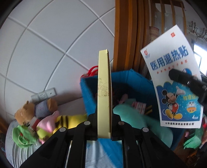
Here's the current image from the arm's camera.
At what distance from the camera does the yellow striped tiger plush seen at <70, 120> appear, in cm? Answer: 41.6cm.
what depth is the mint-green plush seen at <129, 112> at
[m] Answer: 0.205m.
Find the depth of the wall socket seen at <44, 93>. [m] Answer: 0.551m.
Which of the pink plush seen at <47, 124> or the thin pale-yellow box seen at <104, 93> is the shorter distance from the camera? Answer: The thin pale-yellow box.
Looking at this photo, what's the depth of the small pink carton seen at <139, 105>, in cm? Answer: 46.6cm.
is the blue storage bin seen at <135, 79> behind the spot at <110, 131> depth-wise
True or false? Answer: True.
